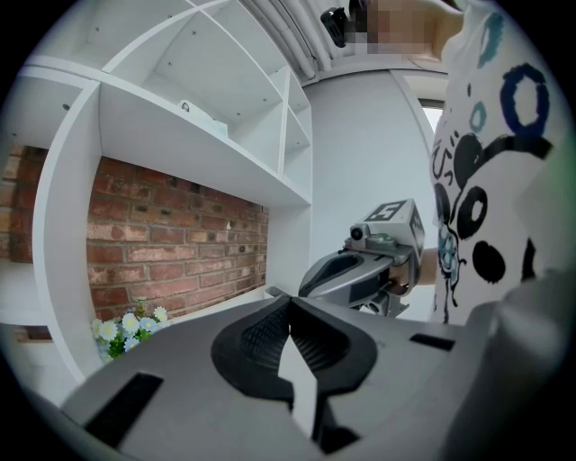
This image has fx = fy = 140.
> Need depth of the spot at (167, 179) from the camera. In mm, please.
The depth is 335 millimetres.
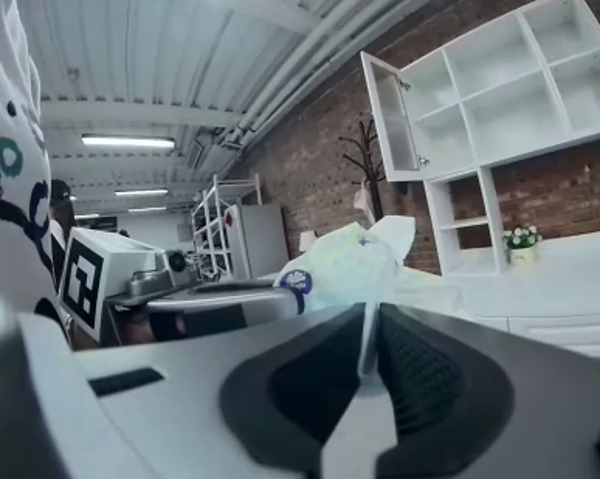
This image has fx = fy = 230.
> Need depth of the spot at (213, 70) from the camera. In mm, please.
The depth is 2231 millimetres.
